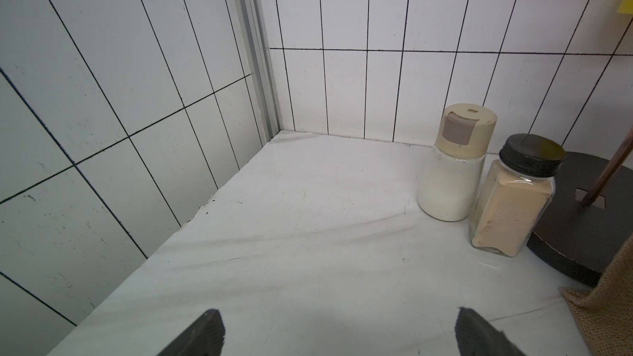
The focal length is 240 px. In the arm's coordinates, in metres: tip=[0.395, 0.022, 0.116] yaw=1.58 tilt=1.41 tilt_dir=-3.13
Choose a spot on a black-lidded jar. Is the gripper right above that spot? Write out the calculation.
Black-lidded jar: at (519, 186)
Going straight down, the gripper lands: below the picture
Offset right in the picture ~ 0.145 m
Offset up in the picture ~ 0.104 m
Picture right, in the arm's axes = (cos(yaw), sin(yaw)) = (cos(1.58), sin(1.58)) = (-0.009, 1.000)
Picture up, in the arm's axes = (-sin(yaw), cos(yaw)) = (-1.000, -0.009)
Move = offset right * picture right + offset up * picture up = 0.145 * (-0.009, 1.000) + 0.104 * (-1.000, -0.009) = (-0.105, 0.144) m
New position = tip + move = (0.395, 0.022) + (-0.105, 0.144) = (0.290, 0.166) m
Length of the move = sqrt((-0.105)**2 + 0.144**2) = 0.178 m
Lined up (within 0.02 m)? 0.178 >= 0.02, so no
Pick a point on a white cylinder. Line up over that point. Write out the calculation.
White cylinder: at (448, 182)
Going straight down, the gripper lands: below the picture
Offset right in the picture ~ 0.113 m
Offset up in the picture ~ 0.146 m
Picture right, in the arm's axes = (cos(yaw), sin(yaw)) = (cos(1.58), sin(1.58)) = (-0.009, 1.000)
Picture up, in the arm's axes = (-sin(yaw), cos(yaw)) = (-1.000, -0.009)
Move = offset right * picture right + offset up * picture up = 0.113 * (-0.009, 1.000) + 0.146 * (-1.000, -0.009) = (-0.147, 0.112) m
New position = tip + move = (0.395, 0.022) + (-0.147, 0.112) = (0.248, 0.134) m
Length of the move = sqrt((-0.147)**2 + 0.112**2) = 0.185 m
Lined up before the move (within 0.02 m)? 0.185 >= 0.02, so no
